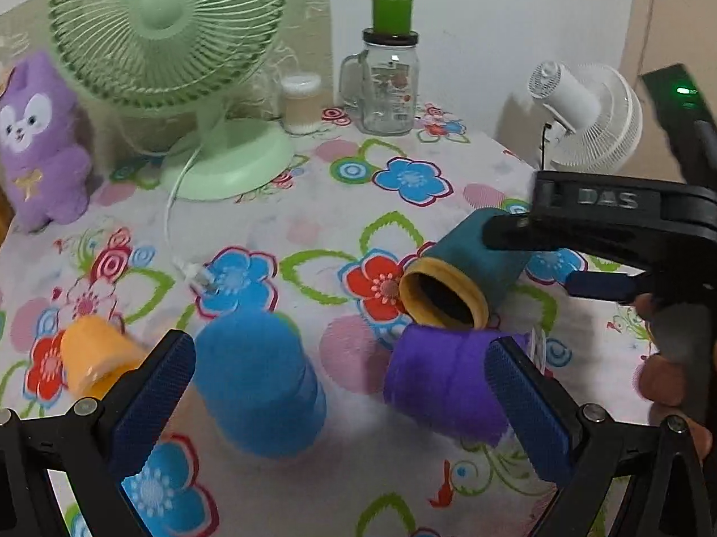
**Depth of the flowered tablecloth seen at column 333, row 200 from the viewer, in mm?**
~356 millimeters.

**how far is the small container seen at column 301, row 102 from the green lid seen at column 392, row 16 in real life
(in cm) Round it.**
~17 centimeters.

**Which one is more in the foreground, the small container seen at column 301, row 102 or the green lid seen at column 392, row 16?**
The green lid.

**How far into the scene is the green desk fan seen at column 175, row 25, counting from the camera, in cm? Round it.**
~20 centimeters.

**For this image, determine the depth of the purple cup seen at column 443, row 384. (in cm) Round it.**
~16 centimeters.

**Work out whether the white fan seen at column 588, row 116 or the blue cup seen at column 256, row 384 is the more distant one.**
The white fan.

